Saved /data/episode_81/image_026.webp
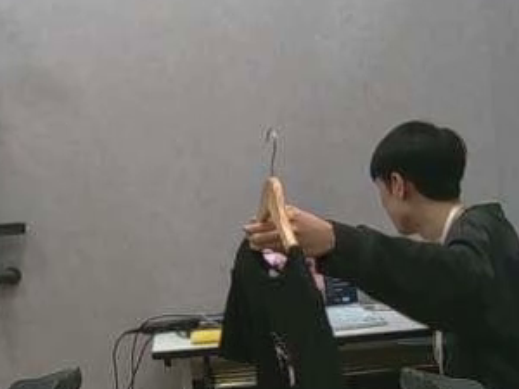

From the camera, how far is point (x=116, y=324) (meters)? Point (x=116, y=324) sits about 2.34 meters away.
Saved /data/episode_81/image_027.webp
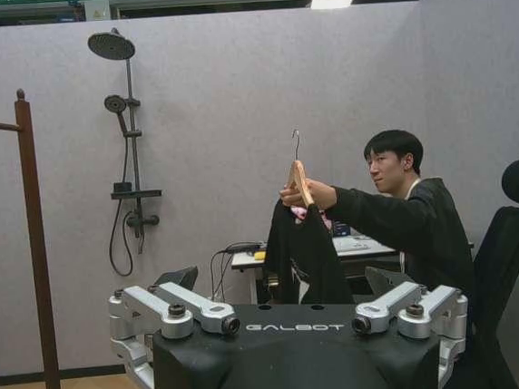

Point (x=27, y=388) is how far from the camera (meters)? Close to 2.17 meters.
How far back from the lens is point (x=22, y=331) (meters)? Roughly 2.21 meters from the viewpoint.
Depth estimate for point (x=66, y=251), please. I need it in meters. The camera is 2.20 meters from point (x=66, y=251).
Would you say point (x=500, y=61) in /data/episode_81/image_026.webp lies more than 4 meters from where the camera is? nope
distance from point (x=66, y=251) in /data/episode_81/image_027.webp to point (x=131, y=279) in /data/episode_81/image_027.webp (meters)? They're about 0.43 meters apart.
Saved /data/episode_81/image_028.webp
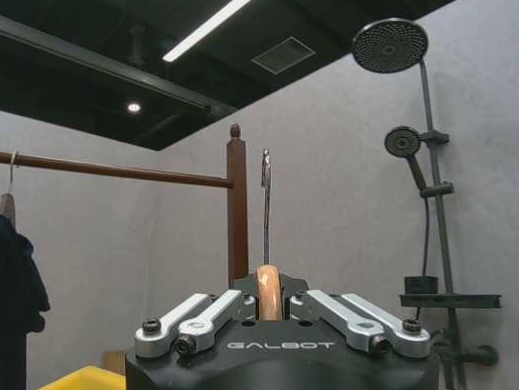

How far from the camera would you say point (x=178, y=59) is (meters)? It's about 4.61 meters away.
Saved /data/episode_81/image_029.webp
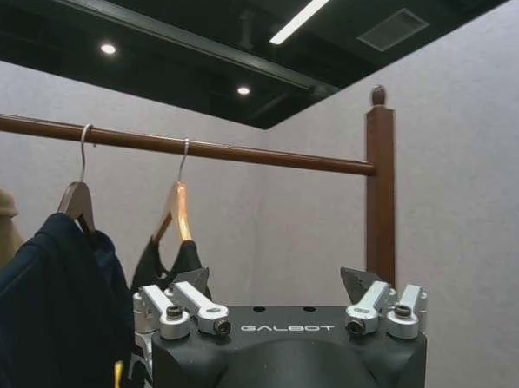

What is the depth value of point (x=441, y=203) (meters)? That's 1.33 meters.
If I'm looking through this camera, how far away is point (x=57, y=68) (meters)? Depth: 4.11 meters.
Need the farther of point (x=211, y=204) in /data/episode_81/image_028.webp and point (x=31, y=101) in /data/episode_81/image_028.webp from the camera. I'd go with point (x=31, y=101) in /data/episode_81/image_028.webp.
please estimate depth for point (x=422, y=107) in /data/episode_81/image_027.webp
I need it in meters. 2.20 meters.
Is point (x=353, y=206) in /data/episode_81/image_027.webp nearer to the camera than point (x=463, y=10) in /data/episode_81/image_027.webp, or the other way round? Pretty sure it's point (x=353, y=206) in /data/episode_81/image_027.webp.
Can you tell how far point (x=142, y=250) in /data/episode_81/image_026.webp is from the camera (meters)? Roughly 2.36 meters from the viewpoint.
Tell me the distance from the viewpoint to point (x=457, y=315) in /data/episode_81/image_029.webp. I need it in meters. Point (x=457, y=315) in /data/episode_81/image_029.webp sits about 1.21 meters away.
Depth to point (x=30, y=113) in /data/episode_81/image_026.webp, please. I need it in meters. It's roughly 2.32 meters from the lens.
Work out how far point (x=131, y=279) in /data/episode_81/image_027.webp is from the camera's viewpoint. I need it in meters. It's roughly 2.21 meters from the lens.
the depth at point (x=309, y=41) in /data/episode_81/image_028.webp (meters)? Roughly 4.18 meters.
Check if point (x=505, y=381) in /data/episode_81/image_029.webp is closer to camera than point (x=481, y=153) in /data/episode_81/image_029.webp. yep
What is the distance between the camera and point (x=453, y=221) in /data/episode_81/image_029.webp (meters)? About 1.28 meters.
